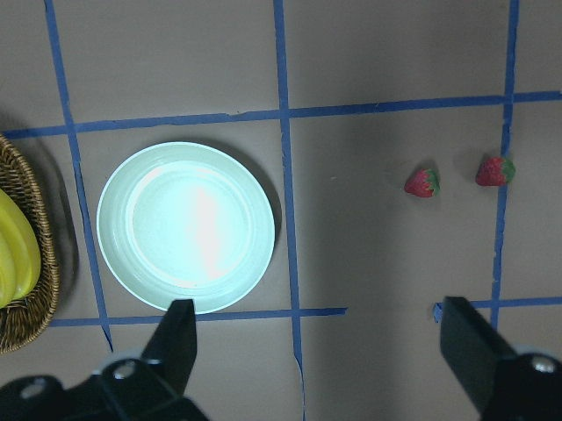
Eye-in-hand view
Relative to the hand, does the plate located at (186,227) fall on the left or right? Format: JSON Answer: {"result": "left"}
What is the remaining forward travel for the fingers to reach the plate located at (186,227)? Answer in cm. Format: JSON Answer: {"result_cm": 30.4}
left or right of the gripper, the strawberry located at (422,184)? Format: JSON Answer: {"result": "right"}
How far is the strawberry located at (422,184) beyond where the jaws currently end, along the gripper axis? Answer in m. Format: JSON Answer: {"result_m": 0.279}
